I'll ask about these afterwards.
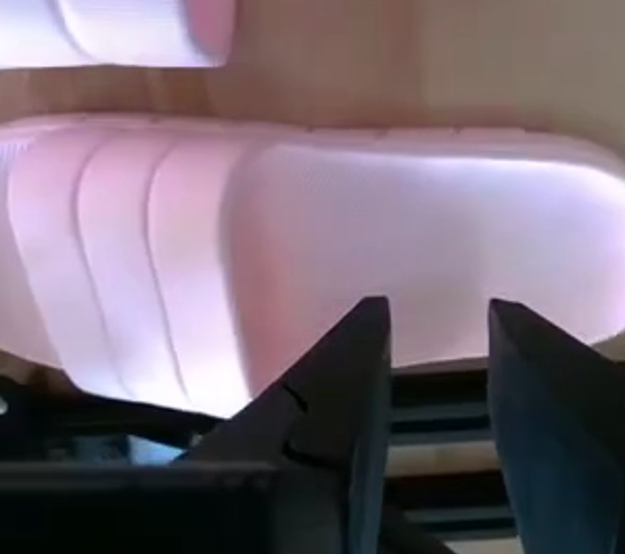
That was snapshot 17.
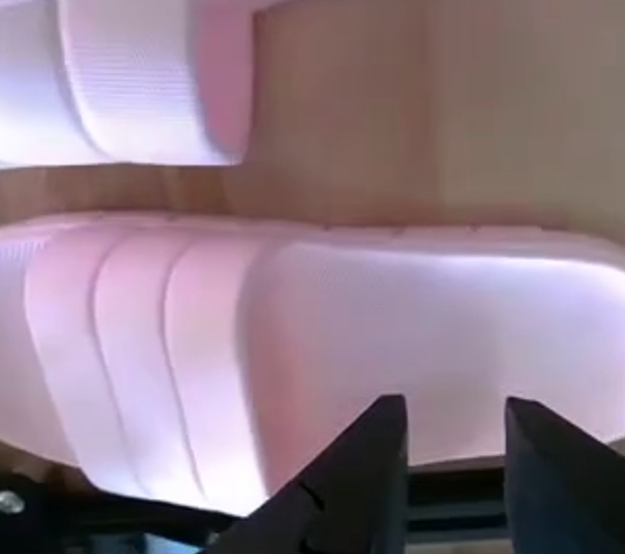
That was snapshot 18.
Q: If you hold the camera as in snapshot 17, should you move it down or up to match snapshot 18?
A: up
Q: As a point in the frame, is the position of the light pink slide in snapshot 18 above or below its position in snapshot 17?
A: below
